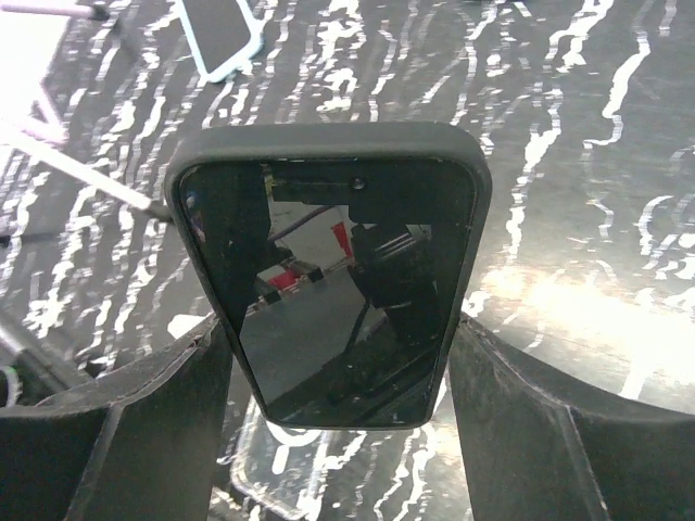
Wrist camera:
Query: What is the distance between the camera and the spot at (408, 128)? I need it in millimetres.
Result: 99
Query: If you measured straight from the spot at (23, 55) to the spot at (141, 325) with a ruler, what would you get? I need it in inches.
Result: 20.4
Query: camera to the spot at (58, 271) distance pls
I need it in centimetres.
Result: 52.8
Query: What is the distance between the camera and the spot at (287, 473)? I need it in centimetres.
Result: 34.0
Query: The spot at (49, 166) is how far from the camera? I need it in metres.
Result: 0.584
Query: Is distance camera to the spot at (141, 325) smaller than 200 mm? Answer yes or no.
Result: No.
